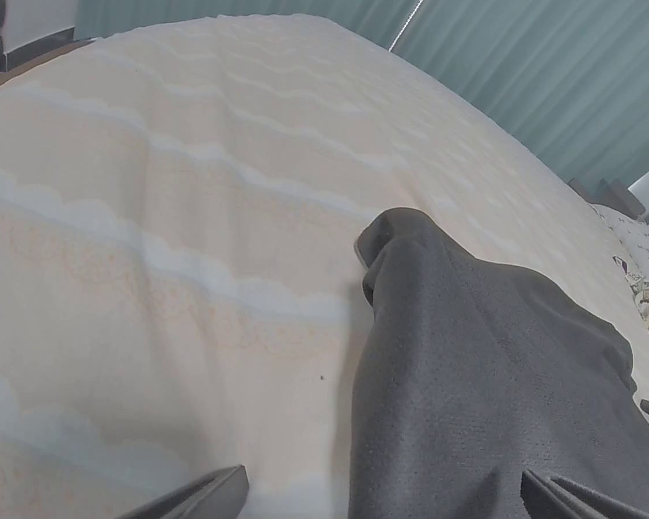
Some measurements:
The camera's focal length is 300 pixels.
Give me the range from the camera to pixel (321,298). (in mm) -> Around 128 mm.
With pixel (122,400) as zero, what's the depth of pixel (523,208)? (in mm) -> Roughly 308 mm farther from the camera.
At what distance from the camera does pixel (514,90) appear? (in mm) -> About 1278 mm from the camera.
